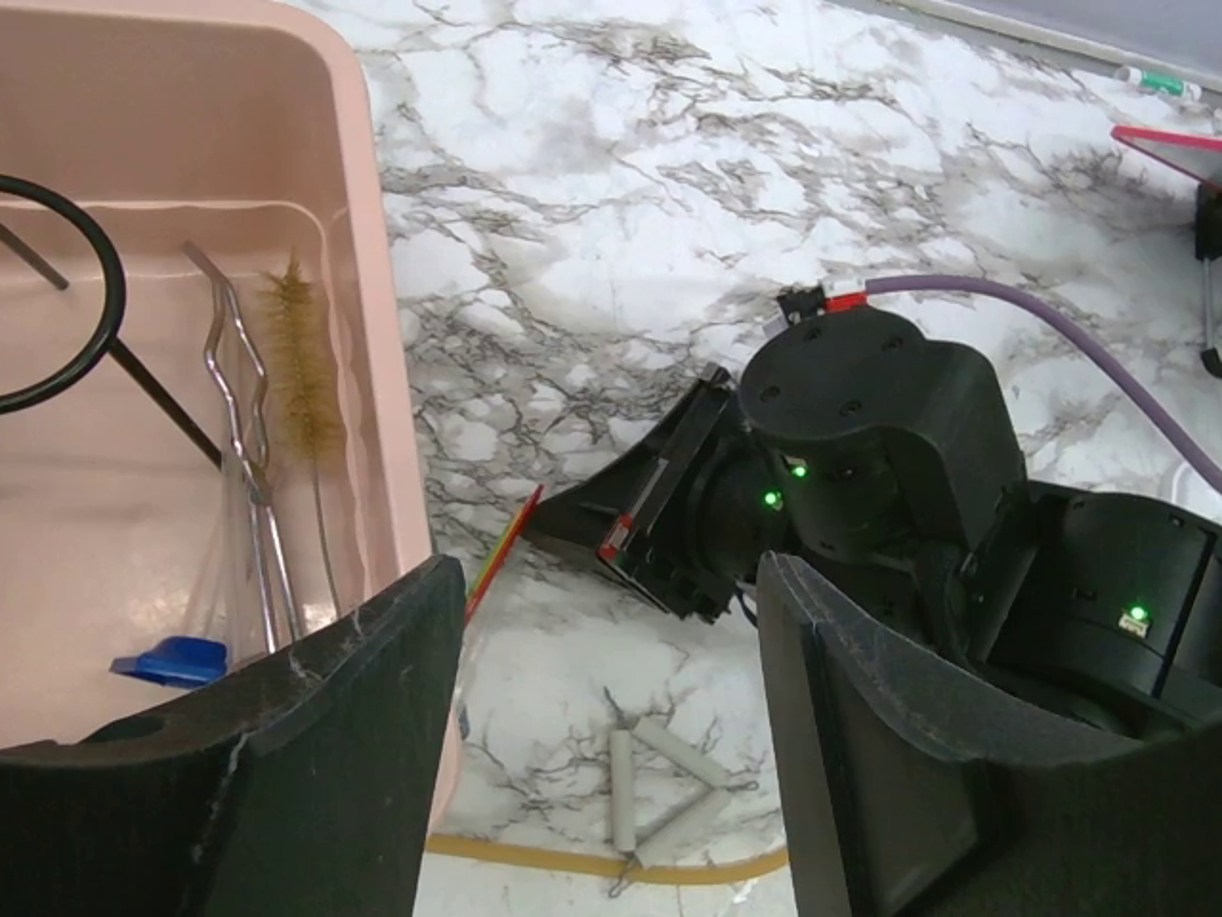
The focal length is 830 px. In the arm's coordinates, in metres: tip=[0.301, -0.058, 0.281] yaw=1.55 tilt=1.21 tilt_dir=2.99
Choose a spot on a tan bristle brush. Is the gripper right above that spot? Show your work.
Tan bristle brush: at (294, 316)
Spot straight below the gripper: (452, 676)
Gap right in the image ≈ -0.083 m
Gap up in the image ≈ 0.146 m
Image right, in the arm's axes = (cos(yaw), sin(yaw)) = (cos(1.55), sin(1.55)) = (0.021, 1.000)
Image up, in the arm's axes = (-sin(yaw), cos(yaw)) = (-1.000, 0.021)
Move = gap right × image right + gap up × image up = -0.083 × (0.021, 1.000) + 0.146 × (-1.000, 0.021) = (-0.148, -0.080) m
Goal = tip + move = (0.301, -0.058) + (-0.148, -0.080) = (0.153, -0.138) m
Distance to move = √((-0.148)² + (-0.080)²) = 0.168 m
Lined up (within 0.02 m)? 0.168 ≥ 0.02, so no
